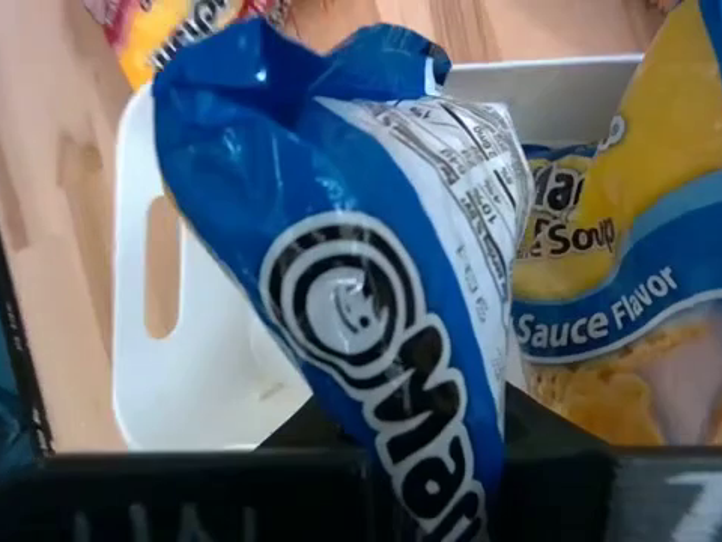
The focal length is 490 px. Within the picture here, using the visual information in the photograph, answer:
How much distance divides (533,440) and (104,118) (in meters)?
0.29

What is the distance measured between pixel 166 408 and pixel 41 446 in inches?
7.52

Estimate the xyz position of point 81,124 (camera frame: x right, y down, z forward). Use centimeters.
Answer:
(-16.1, -8.5, 28.5)

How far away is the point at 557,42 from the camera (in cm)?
19.3

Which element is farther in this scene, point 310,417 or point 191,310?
point 191,310

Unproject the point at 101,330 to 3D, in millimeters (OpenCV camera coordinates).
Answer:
(-152, 35, 289)

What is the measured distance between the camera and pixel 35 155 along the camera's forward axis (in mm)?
300

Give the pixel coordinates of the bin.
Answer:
(181,315)

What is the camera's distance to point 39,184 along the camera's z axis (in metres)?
0.30

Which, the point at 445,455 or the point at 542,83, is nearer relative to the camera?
the point at 445,455

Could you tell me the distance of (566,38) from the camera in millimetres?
191

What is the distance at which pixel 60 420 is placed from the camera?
1.008 feet

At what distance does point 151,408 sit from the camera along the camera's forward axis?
0.18 m

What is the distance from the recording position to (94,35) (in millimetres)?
277

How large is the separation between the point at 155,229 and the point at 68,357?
10.5 cm

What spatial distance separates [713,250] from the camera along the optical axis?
0.320 ft

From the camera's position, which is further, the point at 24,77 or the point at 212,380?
the point at 24,77

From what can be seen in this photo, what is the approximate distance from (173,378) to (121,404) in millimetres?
27
